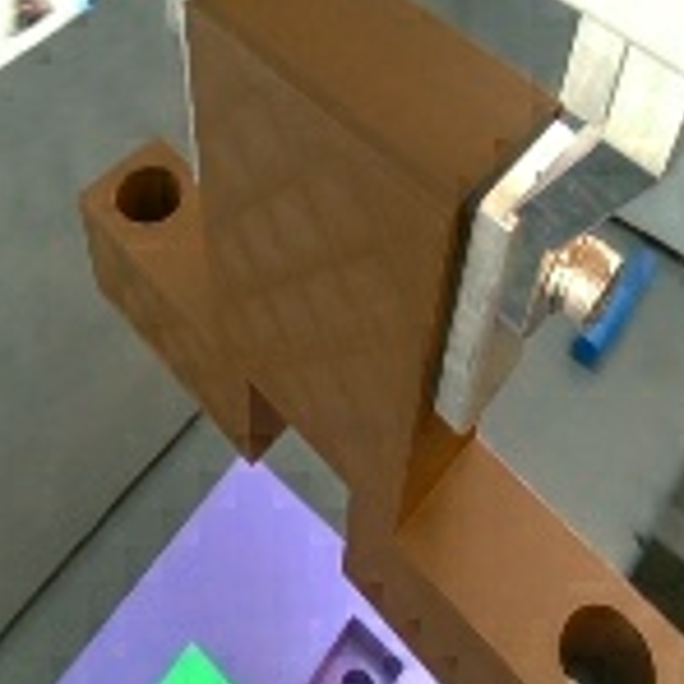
Please tell me the depth of the point at (67,529) as seen from the camera. I need it in meters. Number only.
Answer:
0.440
What depth would a depth sensor at the camera report for the point at (187,154) in meters? Number only.
Answer:
0.505
Next, the distance between the point at (524,25) and the point at (196,20). I need it in meters. Number only.
Answer:
0.580
